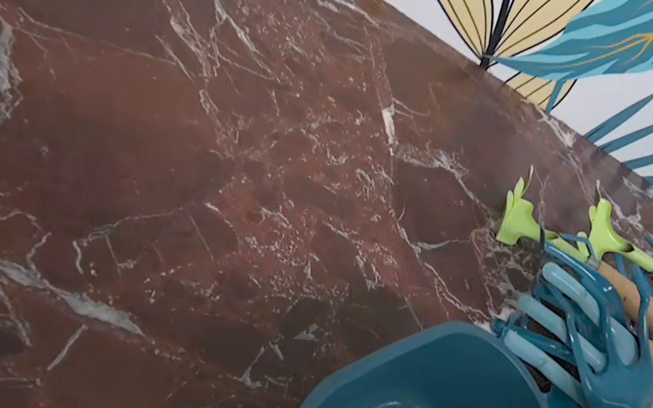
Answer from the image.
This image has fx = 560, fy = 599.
[request] Give me the depth of the spot at x=229, y=384.
(A) 47.4 cm
(B) 7.8 cm
(C) 14.3 cm
(D) 26.0 cm
[reply] D
[request] What distance separates the spot at x=134, y=322 from the camera?
(A) 8.7 cm
(B) 14.7 cm
(C) 24.9 cm
(D) 5.2 cm
[reply] C
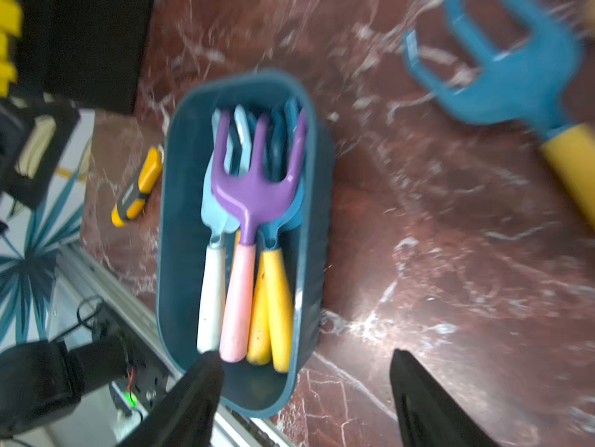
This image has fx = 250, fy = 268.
[request] Give me the depth of the spot at x=468, y=399.
(A) 9.1 cm
(B) 17.9 cm
[reply] B
[request] What distance separates the spot at x=591, y=408 from the camera?
(A) 10.1 cm
(B) 14.7 cm
[reply] B
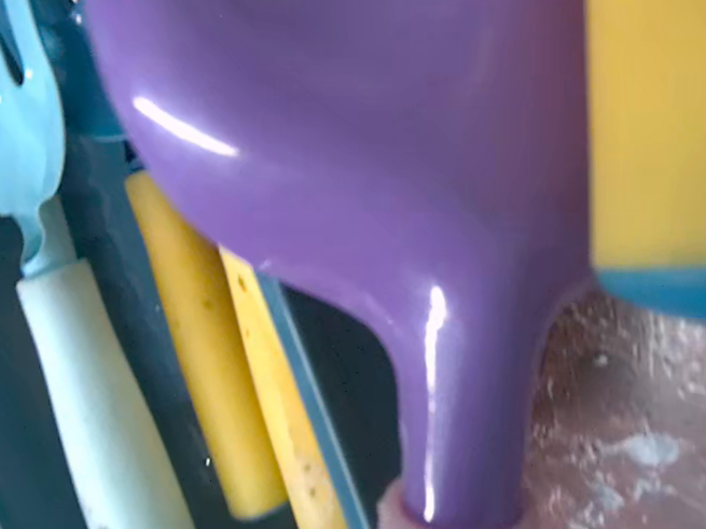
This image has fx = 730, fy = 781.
[request] Give me the depth of the spot at x=577, y=388.
(A) 36.4 cm
(B) 16.9 cm
[reply] B
[request] What distance separates the spot at x=330, y=251 from the camera?
(A) 7.3 cm
(B) 11.3 cm
[reply] A
